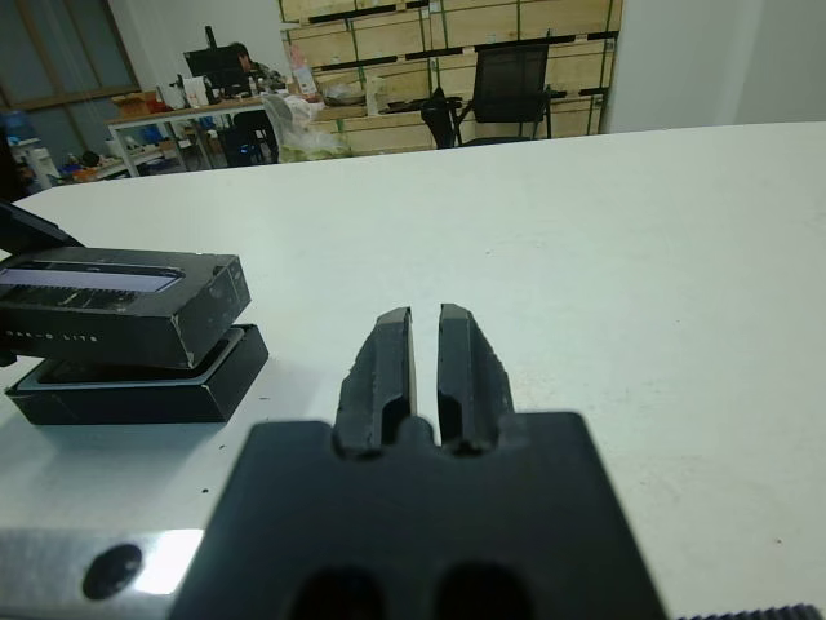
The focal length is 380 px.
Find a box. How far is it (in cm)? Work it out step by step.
Position in the image: (61, 393)
Edges: (22, 412), (259, 368)
Span in pixels = √((259 − 22)² + (412 − 368)²) = 241 px
Physical span ≈ 11.1 cm
Distance = focal length × physical span / span in pixels = 380 × 11.1 / 241 = 17.5 cm
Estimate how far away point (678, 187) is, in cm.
36.8
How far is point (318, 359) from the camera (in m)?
0.204
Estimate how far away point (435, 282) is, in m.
0.263
